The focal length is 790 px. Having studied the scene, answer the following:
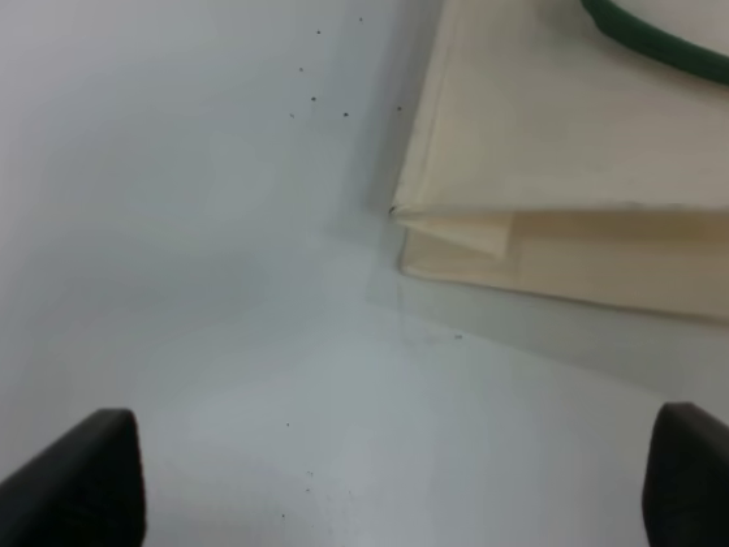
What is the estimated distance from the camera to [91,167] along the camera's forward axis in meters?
0.443

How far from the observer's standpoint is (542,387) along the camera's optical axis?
1.263 ft

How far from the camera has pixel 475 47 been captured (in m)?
0.465

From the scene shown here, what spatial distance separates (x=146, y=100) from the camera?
0.470 metres

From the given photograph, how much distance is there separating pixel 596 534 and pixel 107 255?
27.3 cm

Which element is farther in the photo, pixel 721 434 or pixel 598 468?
pixel 598 468

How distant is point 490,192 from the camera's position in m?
0.384

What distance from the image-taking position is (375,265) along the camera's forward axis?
1.368ft

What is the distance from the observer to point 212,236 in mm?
422

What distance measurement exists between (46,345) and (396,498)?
0.182m

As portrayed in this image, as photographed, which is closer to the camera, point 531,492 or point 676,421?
point 676,421

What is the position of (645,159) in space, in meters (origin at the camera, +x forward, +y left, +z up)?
(0.396, -0.140, 0.057)

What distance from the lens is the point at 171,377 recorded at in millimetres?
378

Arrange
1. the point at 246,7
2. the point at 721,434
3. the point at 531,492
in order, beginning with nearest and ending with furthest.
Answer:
the point at 721,434 → the point at 531,492 → the point at 246,7

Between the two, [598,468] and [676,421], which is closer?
[676,421]

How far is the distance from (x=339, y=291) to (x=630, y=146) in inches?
6.52

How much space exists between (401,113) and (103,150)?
0.173m

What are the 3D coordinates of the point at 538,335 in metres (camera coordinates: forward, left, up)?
(0.400, -0.088, -0.031)

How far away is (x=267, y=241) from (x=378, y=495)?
0.147 metres

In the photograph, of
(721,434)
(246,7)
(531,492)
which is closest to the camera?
(721,434)

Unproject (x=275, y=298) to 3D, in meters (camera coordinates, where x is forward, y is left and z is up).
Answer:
(0.403, 0.045, -0.013)

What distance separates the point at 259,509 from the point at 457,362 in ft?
0.383

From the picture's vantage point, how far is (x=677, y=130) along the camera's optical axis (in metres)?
0.407
